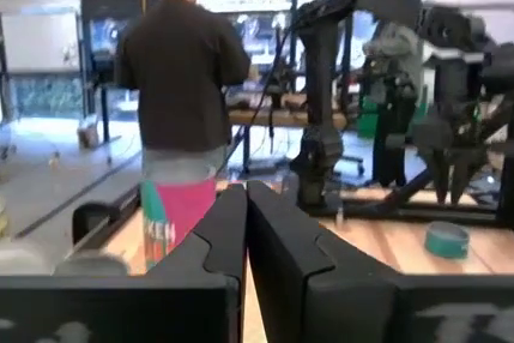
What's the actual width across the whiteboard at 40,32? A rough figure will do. 1.0 m.
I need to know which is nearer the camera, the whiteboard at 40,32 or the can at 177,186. The can.
